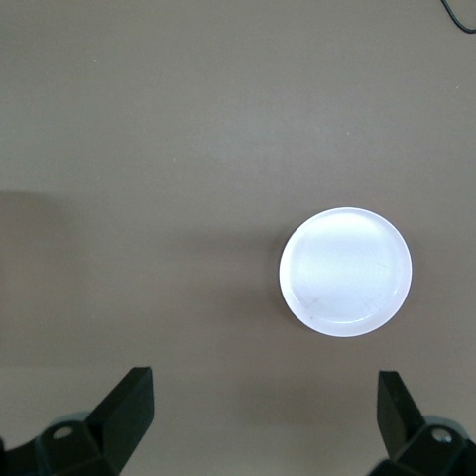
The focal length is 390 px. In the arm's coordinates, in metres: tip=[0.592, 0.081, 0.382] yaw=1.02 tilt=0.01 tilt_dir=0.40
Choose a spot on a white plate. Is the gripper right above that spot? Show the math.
White plate: pixel (345, 272)
Spot straight below the gripper: (282, 249)
Gap right in the picture: about 0.089 m
Gap up in the picture: about -0.034 m
Picture right, in the arm's axes = (cos(yaw), sin(yaw)) = (cos(1.02), sin(1.02)) = (0.523, 0.852)
Picture up, in the arm's axes = (-sin(yaw), cos(yaw)) = (-0.852, 0.523)
Move = gap right * picture right + gap up * picture up = 0.089 * (0.523, 0.852) + (-0.034) * (-0.852, 0.523) = (0.076, 0.058) m
New position = tip + move = (0.592, 0.081) + (0.076, 0.058) = (0.668, 0.139) m
Length of the move = sqrt(0.076^2 + 0.058^2) = 0.096 m
Lined up (within 0.02 m)? 0.096 >= 0.02, so no
